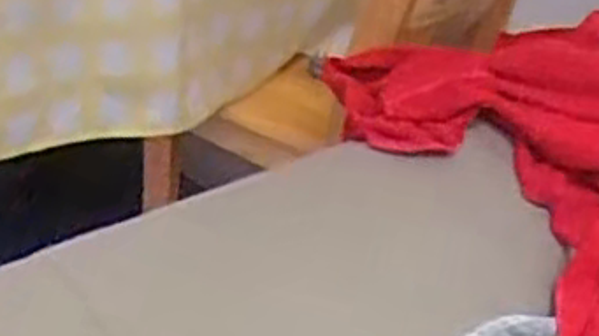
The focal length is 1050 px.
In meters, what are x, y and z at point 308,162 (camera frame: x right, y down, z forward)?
(0.010, -0.006, 1.163)

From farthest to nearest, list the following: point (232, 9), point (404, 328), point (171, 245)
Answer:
1. point (232, 9)
2. point (404, 328)
3. point (171, 245)

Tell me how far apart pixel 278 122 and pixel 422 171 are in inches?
18.15

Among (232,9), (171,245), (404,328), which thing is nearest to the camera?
(171,245)

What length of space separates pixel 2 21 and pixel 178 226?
1.043 feet

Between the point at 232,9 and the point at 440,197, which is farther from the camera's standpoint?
the point at 232,9

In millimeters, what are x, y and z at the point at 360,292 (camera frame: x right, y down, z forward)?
(73, 147, 1238)

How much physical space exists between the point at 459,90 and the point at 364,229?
0.205 m

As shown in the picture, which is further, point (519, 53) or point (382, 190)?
point (519, 53)

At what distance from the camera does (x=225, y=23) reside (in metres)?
1.485

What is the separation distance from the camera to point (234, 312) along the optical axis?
1218 mm

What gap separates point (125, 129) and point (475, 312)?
1.740 feet

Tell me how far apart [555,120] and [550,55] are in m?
0.100

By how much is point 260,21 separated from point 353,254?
20.21 inches

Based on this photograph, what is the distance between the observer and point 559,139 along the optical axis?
1.235 m

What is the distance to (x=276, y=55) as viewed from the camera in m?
1.708

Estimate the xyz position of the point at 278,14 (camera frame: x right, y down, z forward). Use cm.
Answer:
(-3.2, -23.5, 163.3)

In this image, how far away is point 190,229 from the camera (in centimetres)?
114.9

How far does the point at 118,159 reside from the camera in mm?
1463

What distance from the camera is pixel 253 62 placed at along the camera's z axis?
1.686m

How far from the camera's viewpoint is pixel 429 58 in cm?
129.0

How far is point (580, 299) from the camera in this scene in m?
1.084
